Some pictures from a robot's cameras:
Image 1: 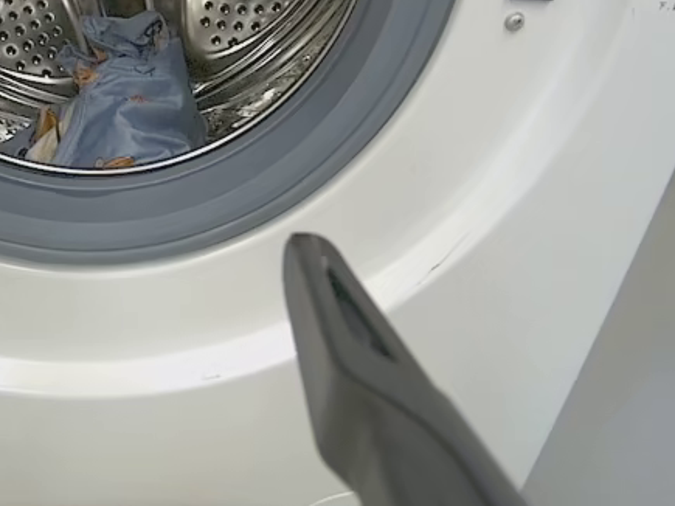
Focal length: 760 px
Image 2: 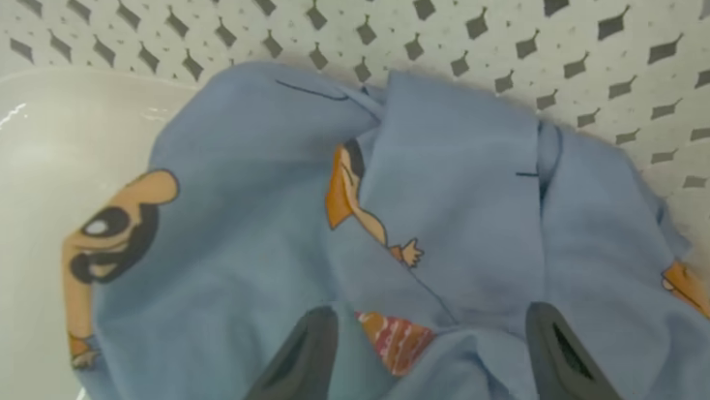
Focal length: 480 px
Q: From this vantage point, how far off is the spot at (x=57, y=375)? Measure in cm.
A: 16.5
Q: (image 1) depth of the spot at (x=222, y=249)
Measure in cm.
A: 40.8
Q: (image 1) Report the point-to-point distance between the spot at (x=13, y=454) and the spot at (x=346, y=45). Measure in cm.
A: 31.0
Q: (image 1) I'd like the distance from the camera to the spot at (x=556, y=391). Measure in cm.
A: 51.1
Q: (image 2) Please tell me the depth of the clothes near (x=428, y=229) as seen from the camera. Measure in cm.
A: 10.8
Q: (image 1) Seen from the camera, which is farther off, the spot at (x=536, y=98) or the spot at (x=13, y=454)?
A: spot at (x=13, y=454)
